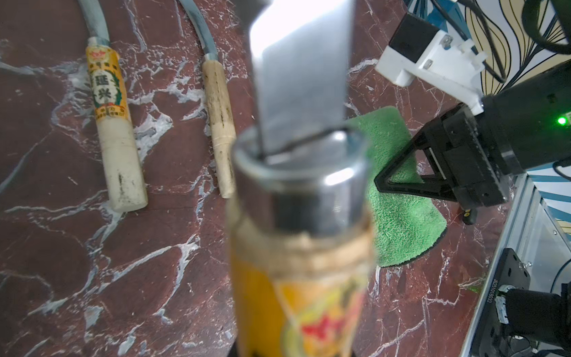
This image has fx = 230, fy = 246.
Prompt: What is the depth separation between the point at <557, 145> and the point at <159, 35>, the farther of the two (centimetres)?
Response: 8.4

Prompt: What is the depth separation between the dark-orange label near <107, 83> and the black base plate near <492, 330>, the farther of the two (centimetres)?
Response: 14.6

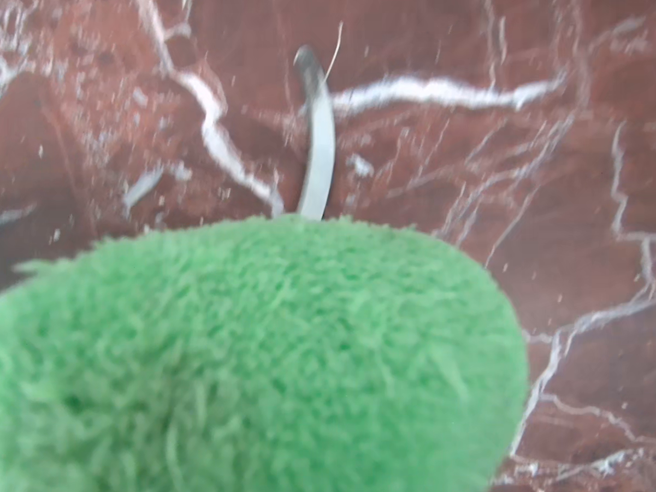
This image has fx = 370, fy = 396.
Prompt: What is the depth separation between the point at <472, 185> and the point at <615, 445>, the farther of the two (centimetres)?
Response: 3.8

